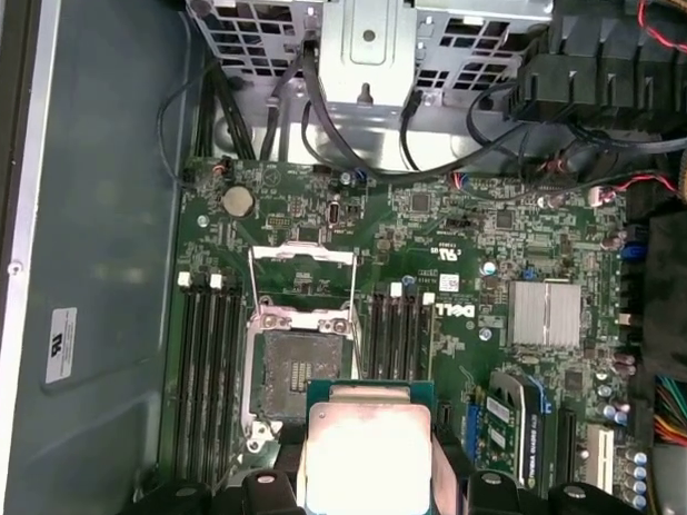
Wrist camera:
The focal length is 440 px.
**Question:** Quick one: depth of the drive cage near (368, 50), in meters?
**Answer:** Maybe 0.224 m.

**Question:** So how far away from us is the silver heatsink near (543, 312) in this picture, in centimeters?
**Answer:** The camera is 28.6 cm from the silver heatsink near (543, 312).

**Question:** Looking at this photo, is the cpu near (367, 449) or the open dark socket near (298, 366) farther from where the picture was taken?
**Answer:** The open dark socket is farther.

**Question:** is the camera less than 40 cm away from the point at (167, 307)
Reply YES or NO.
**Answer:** YES.

